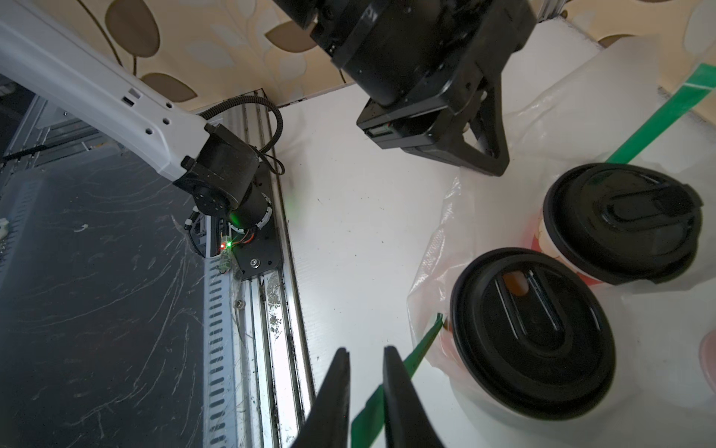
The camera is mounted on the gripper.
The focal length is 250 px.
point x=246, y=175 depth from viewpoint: 31.3 centimeters
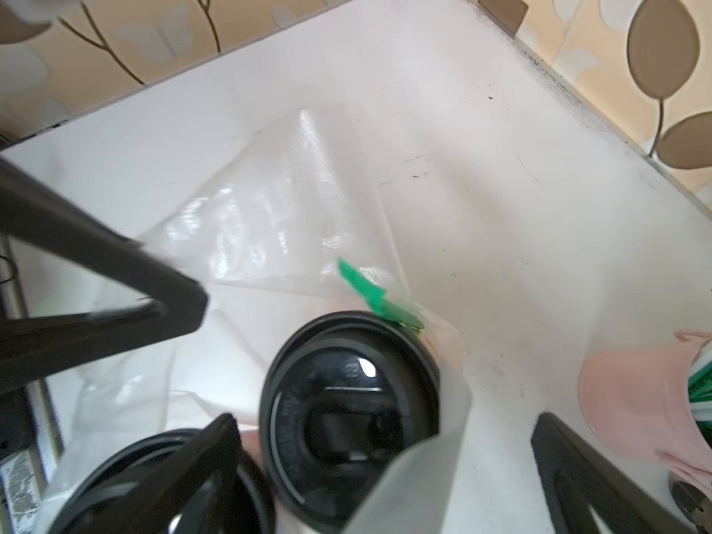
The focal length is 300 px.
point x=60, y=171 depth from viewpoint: 39.7 centimeters
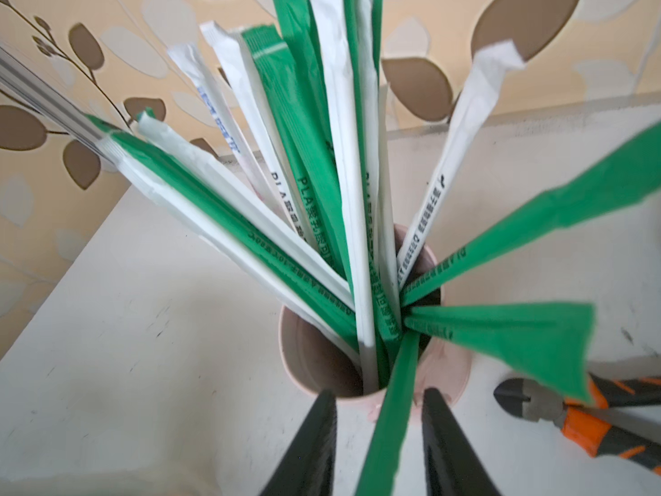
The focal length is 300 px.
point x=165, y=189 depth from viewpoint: 14.3 centimeters
